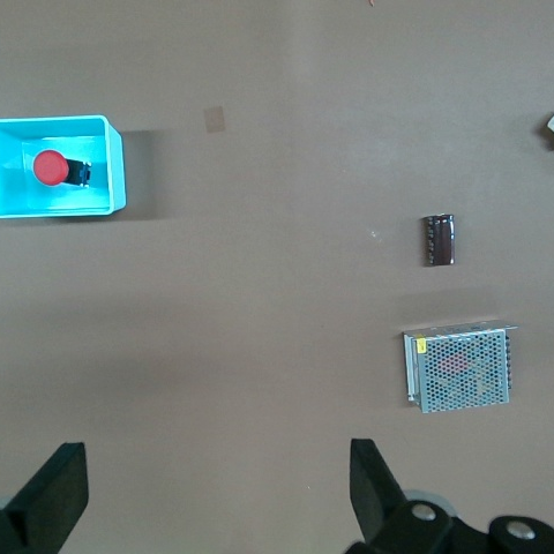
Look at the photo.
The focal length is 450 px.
**I'm about to grab the red button. How wide is it, in cm? Return JSON.**
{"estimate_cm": 3.9}

**Tell me the distance between the camera and the red button. [cm] Return JSON.**
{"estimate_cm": 48.7}

